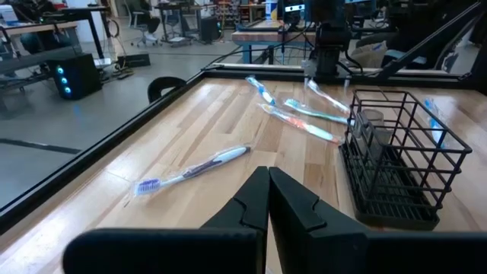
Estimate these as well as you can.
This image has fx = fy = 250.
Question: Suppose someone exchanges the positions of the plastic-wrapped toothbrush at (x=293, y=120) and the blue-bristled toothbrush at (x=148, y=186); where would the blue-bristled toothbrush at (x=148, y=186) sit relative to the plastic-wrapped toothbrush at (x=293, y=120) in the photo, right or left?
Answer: right

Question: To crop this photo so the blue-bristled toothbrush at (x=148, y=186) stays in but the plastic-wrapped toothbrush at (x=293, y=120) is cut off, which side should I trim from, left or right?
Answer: right

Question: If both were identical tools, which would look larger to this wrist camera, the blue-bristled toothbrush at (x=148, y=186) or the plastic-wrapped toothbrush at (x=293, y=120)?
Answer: the blue-bristled toothbrush

